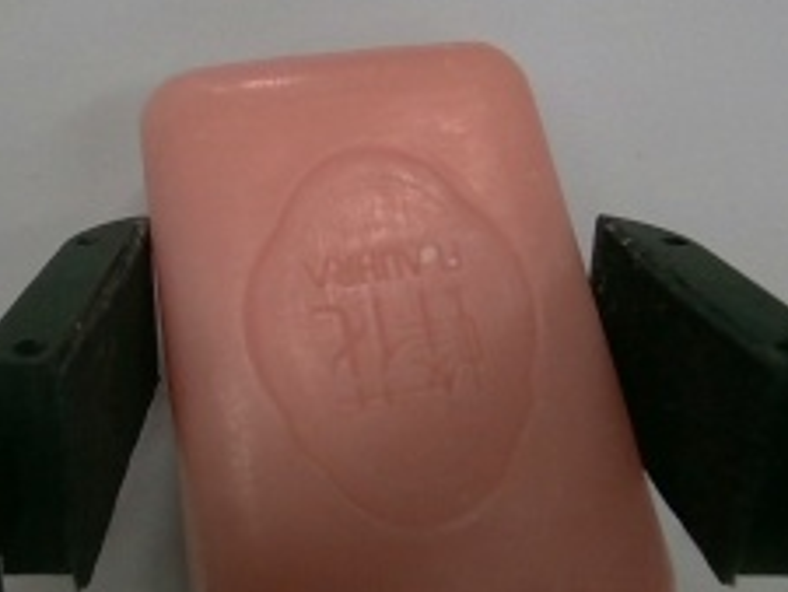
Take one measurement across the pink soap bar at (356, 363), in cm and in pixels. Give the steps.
Physical size ≈ 4.5 cm
Opposite edges: (171, 385), (599, 335)
Apparent size = √((599 − 171)² + (385 − 335)²) = 431 px
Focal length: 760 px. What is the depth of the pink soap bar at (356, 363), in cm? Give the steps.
Depth = focal length × physical size / apparent size = 760 × 4.5 / 431 = 7.9 cm
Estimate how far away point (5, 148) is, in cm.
12.0
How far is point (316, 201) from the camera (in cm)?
8.0
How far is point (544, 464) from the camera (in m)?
0.075
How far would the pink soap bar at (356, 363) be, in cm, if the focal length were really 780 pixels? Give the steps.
Depth = focal length × physical size / apparent size = 780 × 4.5 / 431 = 8.1 cm
